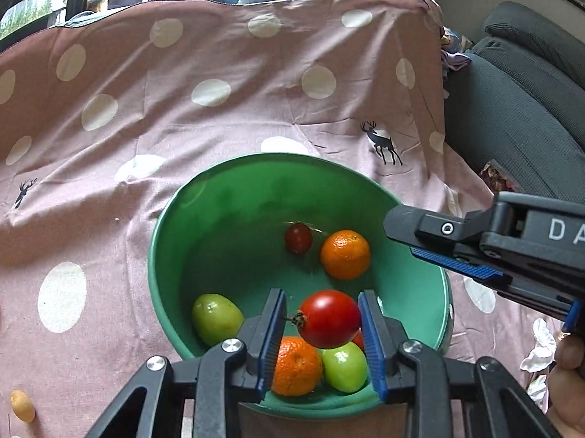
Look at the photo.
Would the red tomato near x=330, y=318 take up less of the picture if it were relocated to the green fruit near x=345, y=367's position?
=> yes
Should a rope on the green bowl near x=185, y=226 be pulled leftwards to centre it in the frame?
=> no
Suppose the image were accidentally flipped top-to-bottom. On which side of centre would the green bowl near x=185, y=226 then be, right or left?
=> left
